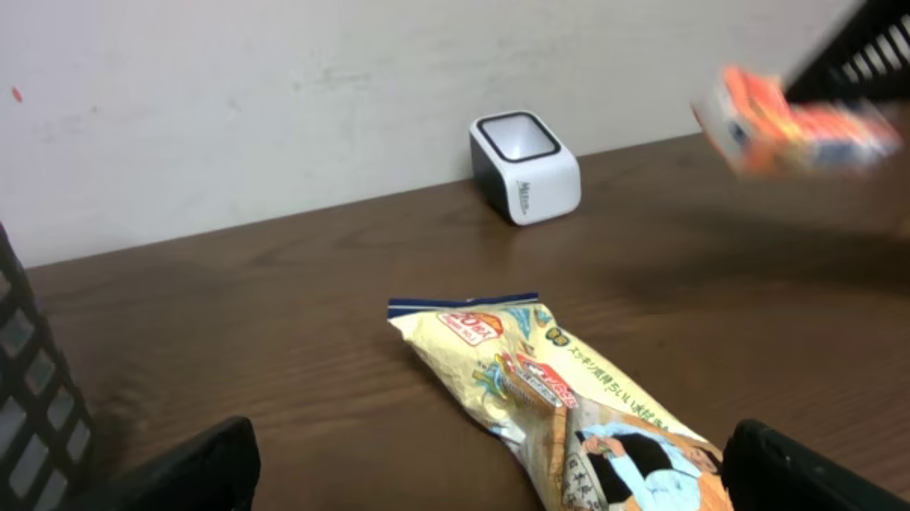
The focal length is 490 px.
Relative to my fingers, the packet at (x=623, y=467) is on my right.
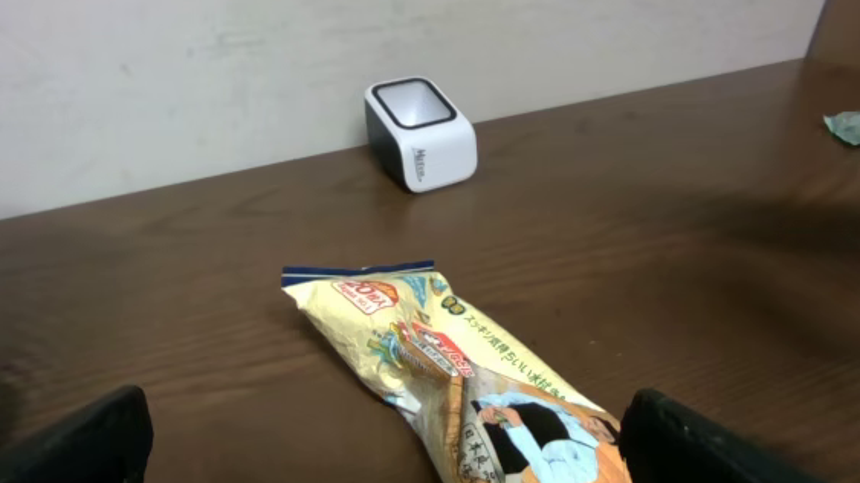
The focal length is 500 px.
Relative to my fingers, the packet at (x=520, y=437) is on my right.
